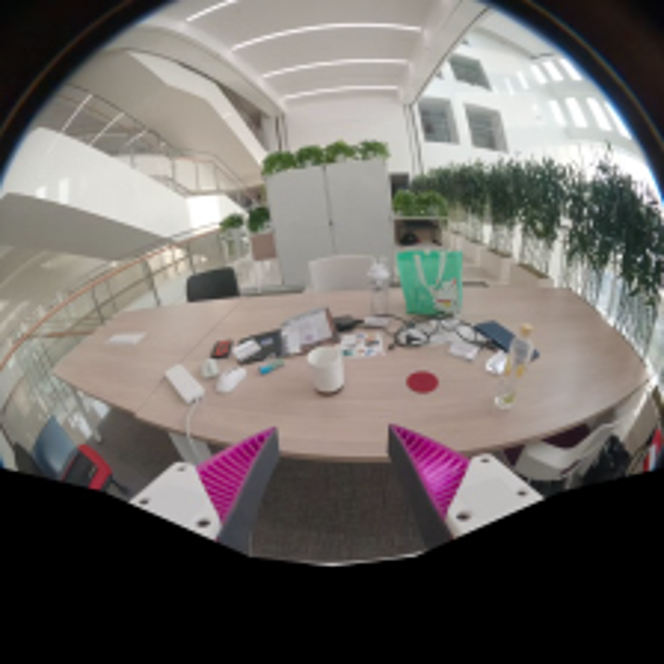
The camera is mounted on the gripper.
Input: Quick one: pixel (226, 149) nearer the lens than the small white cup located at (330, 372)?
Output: No.
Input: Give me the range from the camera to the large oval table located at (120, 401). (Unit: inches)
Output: Roughly 27.7 in.
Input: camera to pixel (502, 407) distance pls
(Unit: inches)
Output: Roughly 20.9 in.
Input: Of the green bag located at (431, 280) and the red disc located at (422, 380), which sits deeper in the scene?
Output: The green bag.
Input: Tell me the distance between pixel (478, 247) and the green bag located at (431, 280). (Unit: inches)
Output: Roughly 143.5 in.
